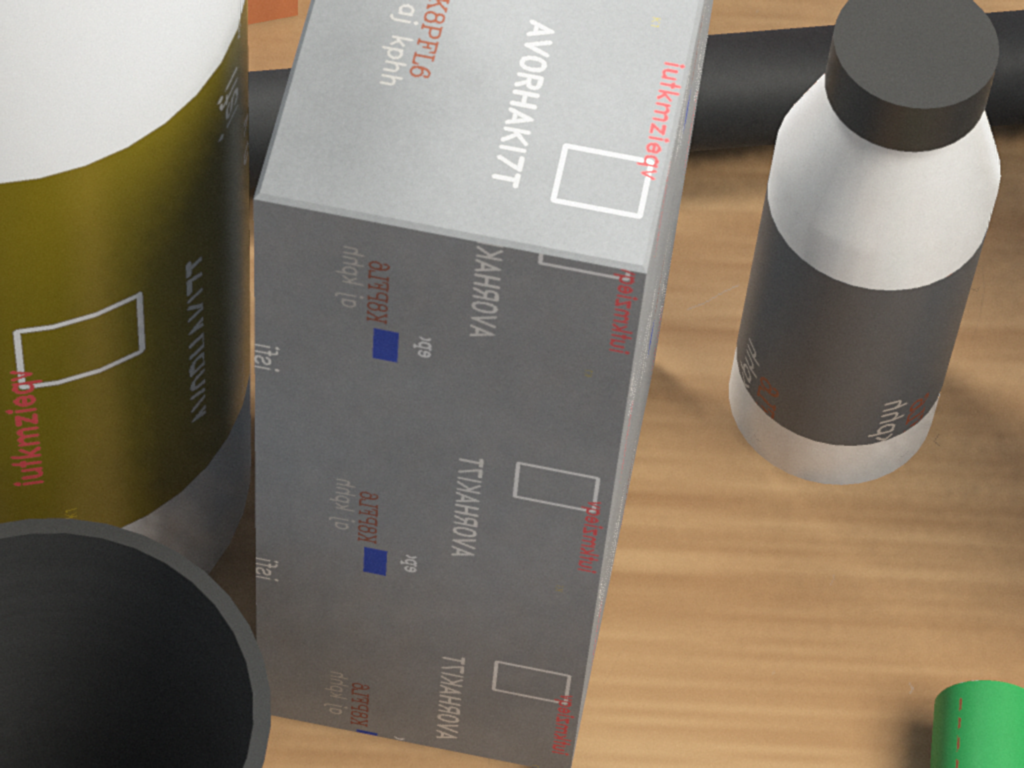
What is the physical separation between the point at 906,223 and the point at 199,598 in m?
0.148

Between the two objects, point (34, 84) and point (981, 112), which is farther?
point (981, 112)

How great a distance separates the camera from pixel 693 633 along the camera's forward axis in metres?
0.714

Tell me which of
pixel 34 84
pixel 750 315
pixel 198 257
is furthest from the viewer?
pixel 750 315

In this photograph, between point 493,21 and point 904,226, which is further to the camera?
point 904,226

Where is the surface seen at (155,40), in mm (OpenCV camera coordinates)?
(-56, -54, 563)

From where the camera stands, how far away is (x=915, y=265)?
67.1cm

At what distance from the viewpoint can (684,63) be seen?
575mm

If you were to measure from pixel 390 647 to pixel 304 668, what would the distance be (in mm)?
22

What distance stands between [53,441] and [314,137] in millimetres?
105

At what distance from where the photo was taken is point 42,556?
0.635 meters

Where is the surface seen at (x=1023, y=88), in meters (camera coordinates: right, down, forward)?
(0.109, -0.063, 0.769)

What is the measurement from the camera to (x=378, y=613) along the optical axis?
0.657 meters

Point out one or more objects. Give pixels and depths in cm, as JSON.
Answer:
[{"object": "bottle", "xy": [869, 242], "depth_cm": 66.6}]

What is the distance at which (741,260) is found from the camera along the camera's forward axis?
76.5 cm

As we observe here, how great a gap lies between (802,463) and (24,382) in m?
0.180

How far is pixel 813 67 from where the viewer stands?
2.502 ft

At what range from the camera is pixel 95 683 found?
0.662 m
